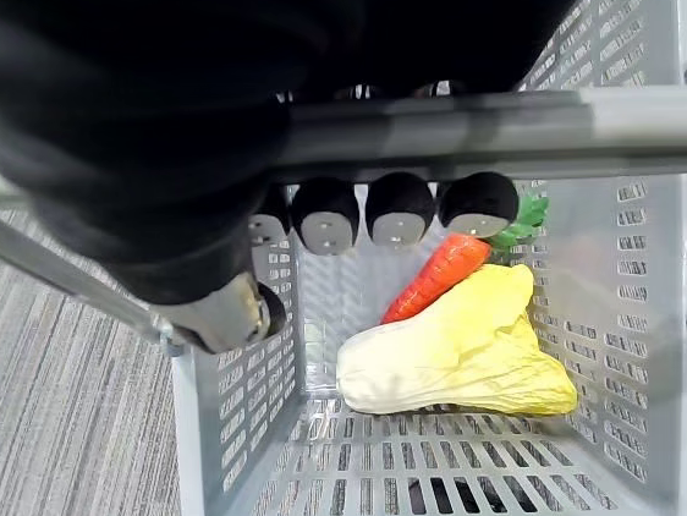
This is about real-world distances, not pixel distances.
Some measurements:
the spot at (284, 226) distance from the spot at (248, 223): 0.9 inches.
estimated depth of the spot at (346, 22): 2.0 inches.
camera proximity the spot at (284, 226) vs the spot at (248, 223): The spot at (248, 223).
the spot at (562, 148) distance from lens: 2.8 inches.
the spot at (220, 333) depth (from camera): 3.5 inches.
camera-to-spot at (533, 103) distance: 2.8 inches.
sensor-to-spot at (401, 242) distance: 3.5 inches.
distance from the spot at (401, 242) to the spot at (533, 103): 1.5 inches.
